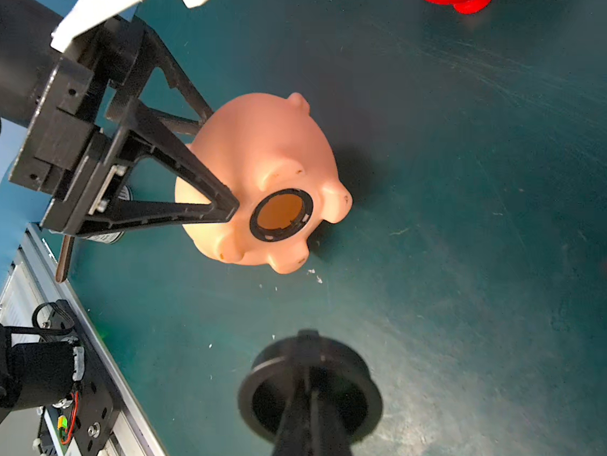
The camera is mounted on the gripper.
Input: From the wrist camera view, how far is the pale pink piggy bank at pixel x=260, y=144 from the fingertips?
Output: Distance is 15.3 centimeters.
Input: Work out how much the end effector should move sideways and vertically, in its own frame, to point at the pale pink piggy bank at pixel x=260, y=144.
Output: Go 2.5 centimeters to the left and 2.3 centimeters up.
